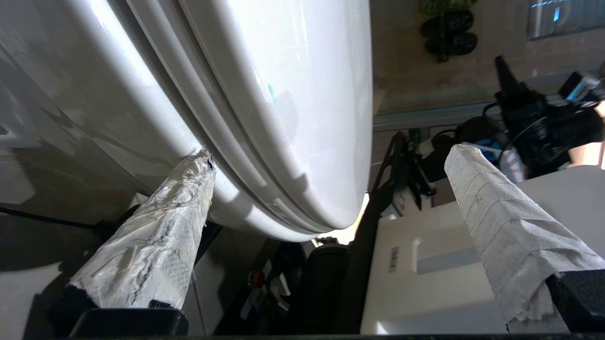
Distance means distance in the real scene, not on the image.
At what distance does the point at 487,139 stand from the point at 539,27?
993 millimetres

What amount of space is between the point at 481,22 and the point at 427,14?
0.207m

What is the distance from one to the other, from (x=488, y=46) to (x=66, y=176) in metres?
1.426

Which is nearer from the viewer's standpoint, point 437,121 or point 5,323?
point 5,323

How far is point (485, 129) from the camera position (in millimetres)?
520

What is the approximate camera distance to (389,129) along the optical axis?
1.044m

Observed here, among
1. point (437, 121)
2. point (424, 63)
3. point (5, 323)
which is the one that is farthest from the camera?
point (424, 63)

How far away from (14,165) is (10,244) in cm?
10.2

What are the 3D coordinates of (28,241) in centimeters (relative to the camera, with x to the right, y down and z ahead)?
(-37.0, 9.0, 40.8)

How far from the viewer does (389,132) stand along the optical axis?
105.0 cm

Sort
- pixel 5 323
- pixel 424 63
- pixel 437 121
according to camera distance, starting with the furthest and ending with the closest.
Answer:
pixel 424 63 → pixel 437 121 → pixel 5 323

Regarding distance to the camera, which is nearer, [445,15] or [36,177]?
[36,177]

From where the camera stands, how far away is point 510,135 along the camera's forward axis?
50.2cm

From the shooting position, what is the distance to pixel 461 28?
1.216 meters

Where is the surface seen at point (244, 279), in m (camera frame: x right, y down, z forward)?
(-0.093, 0.162, 0.473)

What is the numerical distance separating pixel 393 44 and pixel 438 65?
0.211 metres

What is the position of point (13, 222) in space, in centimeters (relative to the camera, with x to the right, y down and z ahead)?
(-37.5, 6.2, 39.2)

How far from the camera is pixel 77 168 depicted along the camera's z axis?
0.469 m

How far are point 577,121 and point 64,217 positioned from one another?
30.47 inches

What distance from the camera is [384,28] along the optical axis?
4.319ft

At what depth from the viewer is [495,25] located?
1.183m

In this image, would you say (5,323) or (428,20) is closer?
(5,323)

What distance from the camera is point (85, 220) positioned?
1.568 feet
